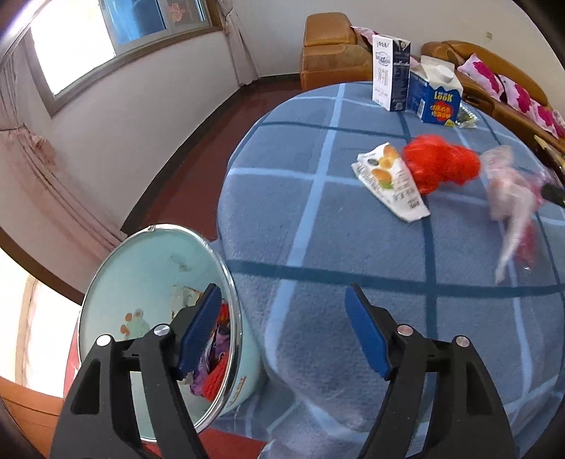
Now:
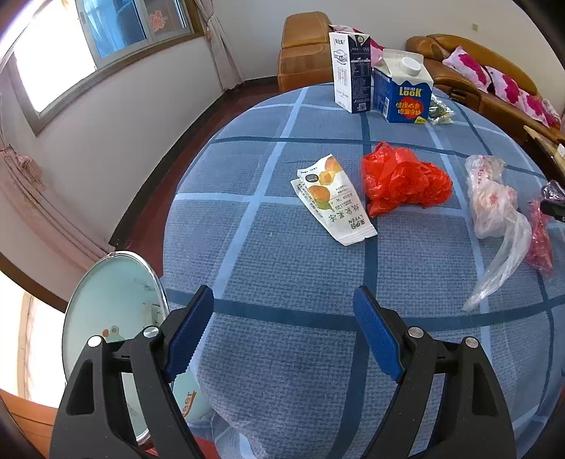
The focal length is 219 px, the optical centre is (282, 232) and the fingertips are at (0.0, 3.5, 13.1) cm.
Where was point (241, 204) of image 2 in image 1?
[305, 181]
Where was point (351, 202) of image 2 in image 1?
[409, 185]
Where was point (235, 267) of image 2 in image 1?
[310, 237]
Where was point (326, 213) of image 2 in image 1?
[389, 193]
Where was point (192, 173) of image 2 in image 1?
[246, 152]
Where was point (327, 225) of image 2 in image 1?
[390, 203]
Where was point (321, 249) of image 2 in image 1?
[387, 224]
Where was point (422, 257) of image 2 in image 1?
[466, 236]
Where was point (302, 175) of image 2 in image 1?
[363, 159]
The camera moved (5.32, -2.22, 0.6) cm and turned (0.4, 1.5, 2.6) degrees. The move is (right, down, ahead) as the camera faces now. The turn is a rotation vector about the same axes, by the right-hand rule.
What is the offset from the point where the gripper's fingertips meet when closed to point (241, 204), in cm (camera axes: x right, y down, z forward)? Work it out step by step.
Same point in image 1: (305, 181)
Lens distortion: small
Corrected for the turn = (305, 181) rotated by (-0.4, -1.5, -2.6) degrees = (297, 182)
Shift in x = 297 - 241 = 56 px
Pixels from centre = 297 - 282 = 15 px
Depth = (focal length * move right - pixels from centre * move ahead) / shift = (219 * 5.32 - 15 * 0.6) / 56 = (1165.08 - 9) / 56 = 1156.08 / 56 = 20.6 cm
Right of the camera = (x - centre x) * depth / focal length = (241 - 282) * 20.6 / 219 = -3.9 cm
Down from the camera = (y - centre y) * depth / focal length = (204 - 232) * 20.6 / 219 = -2.6 cm
Offset = (right, down, depth) - fingertips = (-3.9, -2.6, 20.6) - (0.0, 3.5, 13.1) = (-3.9, -6.1, 7.5) cm
Between the fingers? no
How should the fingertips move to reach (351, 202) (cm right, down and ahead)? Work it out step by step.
Same point in image 1: (409, 185)
Lens distortion: too large to triangulate
Estimated depth ≈ 16.7 cm
Right of the camera ≈ 5.5 cm
Down from the camera ≈ -2.4 cm
Offset = (right, down, depth) - fingertips = (5.5, -2.4, 16.7) - (0.0, 3.5, 13.1) = (5.5, -5.9, 3.6) cm
Between the fingers? no
